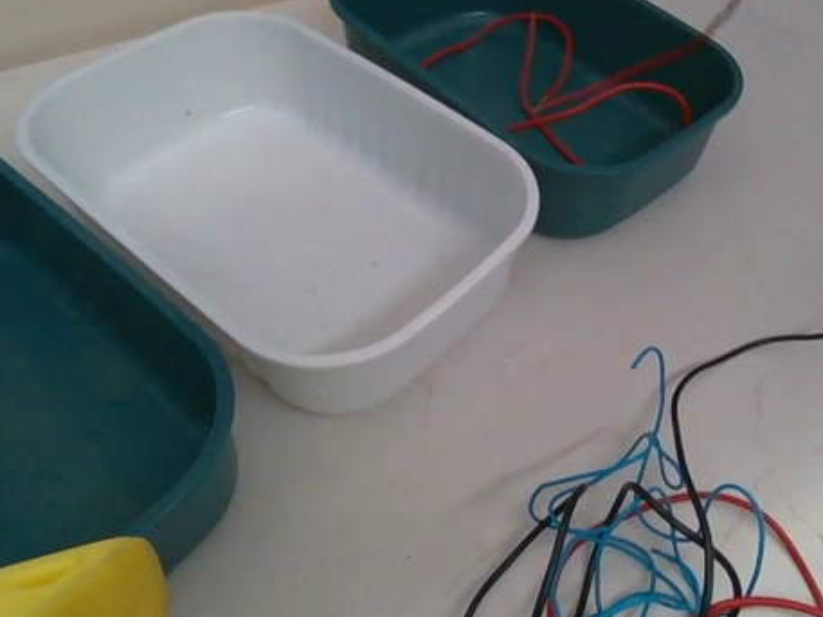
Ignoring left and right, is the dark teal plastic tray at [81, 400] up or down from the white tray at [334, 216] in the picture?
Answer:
down
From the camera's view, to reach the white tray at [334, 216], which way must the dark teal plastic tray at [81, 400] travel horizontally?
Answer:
right
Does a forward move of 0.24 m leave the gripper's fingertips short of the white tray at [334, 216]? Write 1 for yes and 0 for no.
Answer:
1
